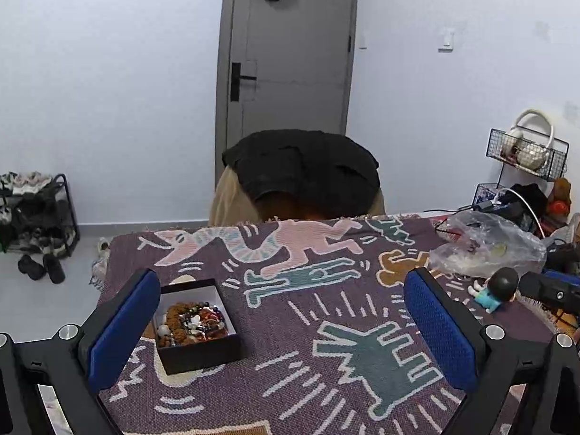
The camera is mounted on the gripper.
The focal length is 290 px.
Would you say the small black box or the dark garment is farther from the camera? dark garment
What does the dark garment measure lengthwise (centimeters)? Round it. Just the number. 49
